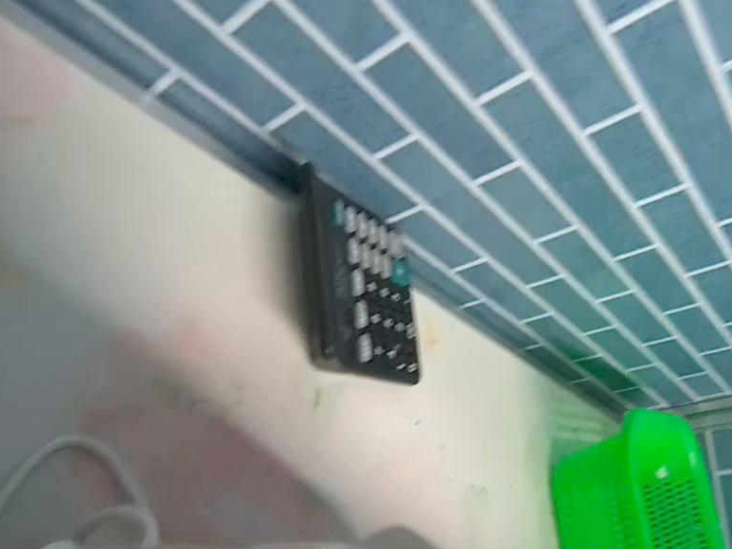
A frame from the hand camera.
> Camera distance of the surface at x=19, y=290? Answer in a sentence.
The camera is 29.1 cm from the surface at x=19, y=290.
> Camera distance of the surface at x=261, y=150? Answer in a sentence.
The camera is 41.2 cm from the surface at x=261, y=150.
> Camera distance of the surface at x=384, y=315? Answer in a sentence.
The camera is 45.5 cm from the surface at x=384, y=315.
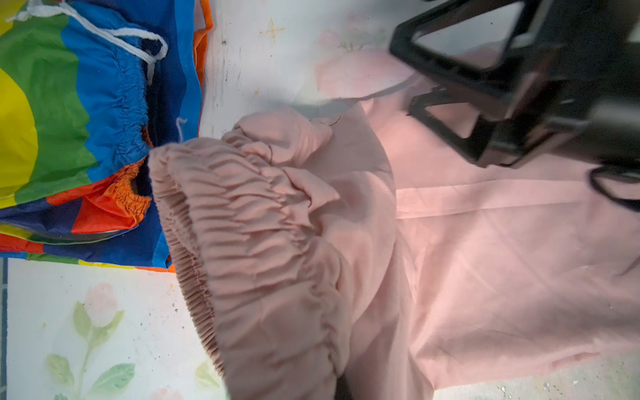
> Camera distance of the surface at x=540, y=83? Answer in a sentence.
The camera is 9.4 cm from the surface at x=540, y=83.
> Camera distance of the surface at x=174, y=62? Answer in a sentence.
The camera is 24.8 cm from the surface at x=174, y=62.
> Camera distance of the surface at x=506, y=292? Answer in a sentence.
The camera is 23.2 cm from the surface at x=506, y=292.
